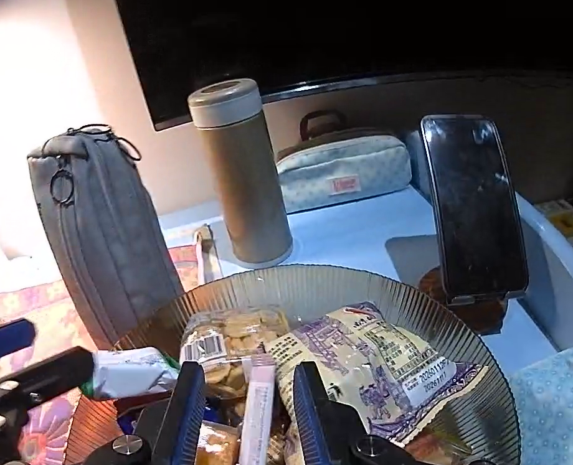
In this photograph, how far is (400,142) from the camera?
49.8 centimetres

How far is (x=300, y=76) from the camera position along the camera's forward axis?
415mm

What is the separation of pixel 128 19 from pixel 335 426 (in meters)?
0.424

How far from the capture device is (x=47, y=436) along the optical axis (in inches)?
9.90

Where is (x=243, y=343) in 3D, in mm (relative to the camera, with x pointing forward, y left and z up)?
(232, 27, -70)

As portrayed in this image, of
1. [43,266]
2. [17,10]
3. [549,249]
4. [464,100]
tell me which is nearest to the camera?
[549,249]

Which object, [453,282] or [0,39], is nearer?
[453,282]

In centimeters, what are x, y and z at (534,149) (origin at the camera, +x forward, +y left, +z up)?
(63.6, -49.7, 17.8)

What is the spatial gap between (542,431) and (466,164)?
0.217 meters

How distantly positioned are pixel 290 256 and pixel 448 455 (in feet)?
0.957

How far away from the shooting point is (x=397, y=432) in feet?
0.504

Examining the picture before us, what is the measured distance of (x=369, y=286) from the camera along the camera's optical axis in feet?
0.948

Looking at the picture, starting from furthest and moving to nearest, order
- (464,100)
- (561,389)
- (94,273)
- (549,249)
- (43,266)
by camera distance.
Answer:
1. (464,100)
2. (43,266)
3. (549,249)
4. (94,273)
5. (561,389)

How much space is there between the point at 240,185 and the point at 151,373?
8.73 inches

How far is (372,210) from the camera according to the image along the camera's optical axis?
0.495 metres

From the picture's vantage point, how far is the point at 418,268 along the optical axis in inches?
15.21

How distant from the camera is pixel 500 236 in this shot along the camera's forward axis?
28.0 centimetres

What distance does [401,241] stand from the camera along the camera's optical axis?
43.2 cm

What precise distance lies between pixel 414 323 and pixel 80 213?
25.1 cm

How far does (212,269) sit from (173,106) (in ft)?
0.633

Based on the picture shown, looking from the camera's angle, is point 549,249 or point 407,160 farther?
point 407,160

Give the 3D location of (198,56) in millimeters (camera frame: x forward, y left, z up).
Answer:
(383, 91, 196)
